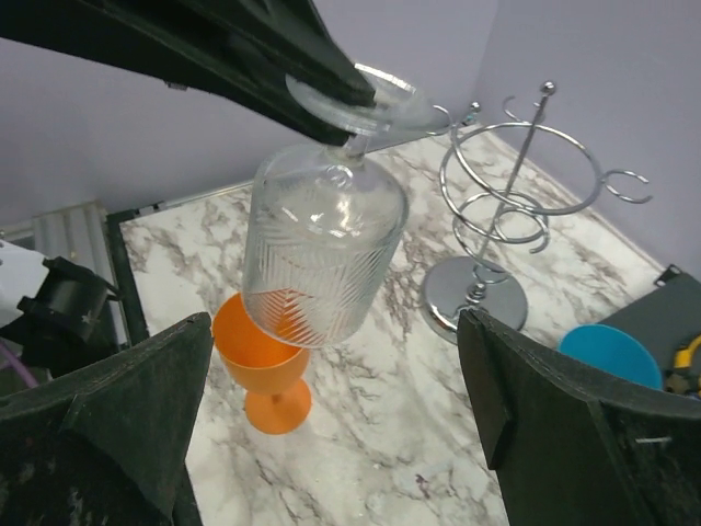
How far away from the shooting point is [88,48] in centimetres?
12.9

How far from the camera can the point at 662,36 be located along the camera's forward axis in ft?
1.854

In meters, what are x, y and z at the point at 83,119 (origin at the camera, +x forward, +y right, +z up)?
(0.584, -0.372, 0.201)

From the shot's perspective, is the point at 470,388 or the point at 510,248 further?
the point at 510,248

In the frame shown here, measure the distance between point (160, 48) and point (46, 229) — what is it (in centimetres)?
63.7

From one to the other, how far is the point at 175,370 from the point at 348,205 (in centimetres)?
8.6

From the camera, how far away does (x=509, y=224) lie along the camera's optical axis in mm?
701

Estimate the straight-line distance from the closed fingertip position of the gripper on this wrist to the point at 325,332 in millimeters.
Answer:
50

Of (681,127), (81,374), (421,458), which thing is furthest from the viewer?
(681,127)

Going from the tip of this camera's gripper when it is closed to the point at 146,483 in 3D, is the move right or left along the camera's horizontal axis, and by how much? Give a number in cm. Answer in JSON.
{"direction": "left", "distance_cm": 4.4}

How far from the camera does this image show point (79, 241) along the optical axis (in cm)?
61.8

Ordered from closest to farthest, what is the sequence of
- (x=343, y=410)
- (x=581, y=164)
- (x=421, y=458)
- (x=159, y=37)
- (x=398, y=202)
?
(x=159, y=37) < (x=398, y=202) < (x=421, y=458) < (x=343, y=410) < (x=581, y=164)

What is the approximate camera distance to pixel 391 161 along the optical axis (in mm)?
790

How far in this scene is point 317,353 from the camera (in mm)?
531

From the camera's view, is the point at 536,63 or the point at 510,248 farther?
the point at 536,63

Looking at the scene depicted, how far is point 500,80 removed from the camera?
32.80 inches

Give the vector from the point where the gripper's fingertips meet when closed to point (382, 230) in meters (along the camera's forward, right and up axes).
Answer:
(0.021, 0.017, 0.033)

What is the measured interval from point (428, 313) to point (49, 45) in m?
0.496

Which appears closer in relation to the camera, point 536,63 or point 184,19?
point 184,19

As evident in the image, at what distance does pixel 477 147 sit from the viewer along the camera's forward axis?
839 mm

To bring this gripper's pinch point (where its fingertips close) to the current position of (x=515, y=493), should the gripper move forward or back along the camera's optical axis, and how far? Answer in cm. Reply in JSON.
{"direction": "back", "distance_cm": 4.6}

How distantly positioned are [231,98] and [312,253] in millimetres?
62

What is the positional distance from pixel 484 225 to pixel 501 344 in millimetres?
618

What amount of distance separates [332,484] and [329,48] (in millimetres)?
416

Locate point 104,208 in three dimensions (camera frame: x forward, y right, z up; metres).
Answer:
(0.686, -0.402, 0.092)

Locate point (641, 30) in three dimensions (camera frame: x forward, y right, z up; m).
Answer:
(0.584, 0.395, 0.325)

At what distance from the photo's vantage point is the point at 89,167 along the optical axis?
632 millimetres
